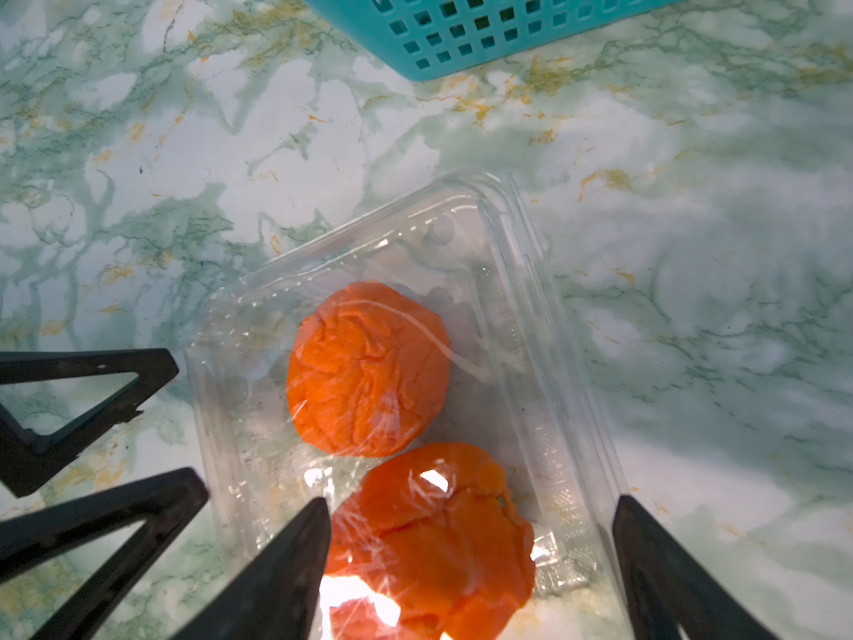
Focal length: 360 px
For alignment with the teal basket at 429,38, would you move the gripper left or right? Left.
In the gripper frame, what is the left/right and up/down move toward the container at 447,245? 0.3 inches left and 1.4 inches up.
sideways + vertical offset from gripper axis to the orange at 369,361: 1.4 inches left and 0.5 inches up.
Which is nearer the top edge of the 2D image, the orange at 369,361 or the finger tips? The orange at 369,361.
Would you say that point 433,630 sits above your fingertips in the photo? No.
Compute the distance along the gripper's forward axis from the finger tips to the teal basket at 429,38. 5.1 inches.
